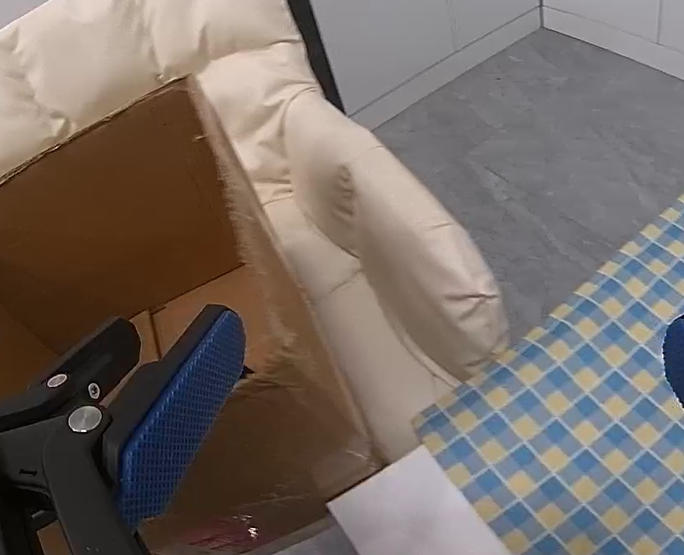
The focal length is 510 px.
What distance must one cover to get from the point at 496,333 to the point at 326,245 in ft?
0.73

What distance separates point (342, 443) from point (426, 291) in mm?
130

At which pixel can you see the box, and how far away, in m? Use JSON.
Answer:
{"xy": [80, 209], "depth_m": 0.405}

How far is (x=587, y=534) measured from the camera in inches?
10.12

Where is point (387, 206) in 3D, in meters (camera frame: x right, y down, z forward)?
(0.034, -0.053, 0.371)

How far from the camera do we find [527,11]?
1311 mm

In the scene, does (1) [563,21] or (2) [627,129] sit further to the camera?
(1) [563,21]

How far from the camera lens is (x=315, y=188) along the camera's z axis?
18.81 inches

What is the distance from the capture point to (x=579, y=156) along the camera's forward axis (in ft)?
3.35

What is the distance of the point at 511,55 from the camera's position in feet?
4.34

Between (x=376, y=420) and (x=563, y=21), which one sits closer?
(x=376, y=420)

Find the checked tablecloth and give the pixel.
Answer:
(654, 389)

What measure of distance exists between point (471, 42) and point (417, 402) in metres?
1.20

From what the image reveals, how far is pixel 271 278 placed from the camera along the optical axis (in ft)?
0.81

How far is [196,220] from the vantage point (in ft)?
1.50

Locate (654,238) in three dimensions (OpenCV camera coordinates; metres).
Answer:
(0.254, -0.023, 0.357)

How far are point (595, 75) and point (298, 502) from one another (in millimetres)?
1306

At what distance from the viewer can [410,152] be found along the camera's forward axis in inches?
47.30

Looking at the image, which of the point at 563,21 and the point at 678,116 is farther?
the point at 563,21
